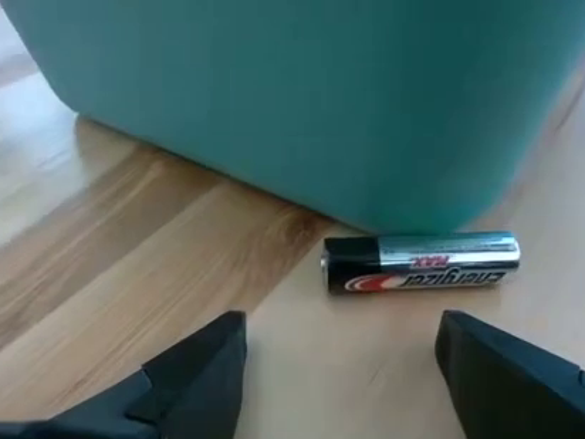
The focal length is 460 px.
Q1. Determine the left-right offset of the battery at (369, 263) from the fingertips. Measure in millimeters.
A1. 7 mm to the right

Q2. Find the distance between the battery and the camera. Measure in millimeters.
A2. Around 121 mm

